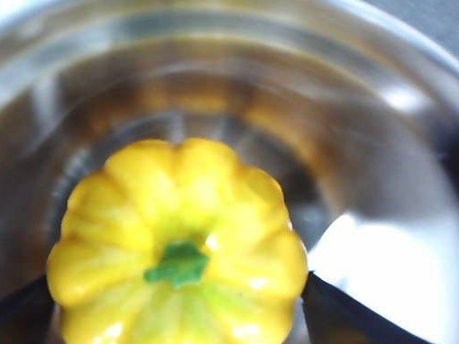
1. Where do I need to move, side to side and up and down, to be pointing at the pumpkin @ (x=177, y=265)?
0.1 cm to the left and 2.0 cm up
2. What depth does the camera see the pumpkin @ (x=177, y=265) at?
roughly 9.7 cm
